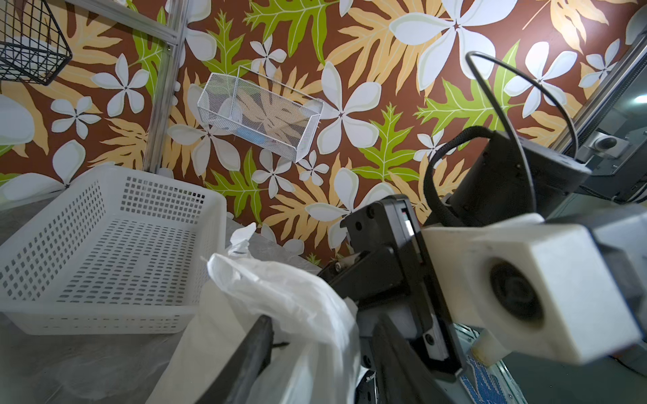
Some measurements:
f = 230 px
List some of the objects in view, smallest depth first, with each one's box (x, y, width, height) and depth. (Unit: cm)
1. white plastic basket: [0, 165, 226, 170], 46.0 cm
2. white wire mesh basket: [197, 67, 127, 95], 65.5 cm

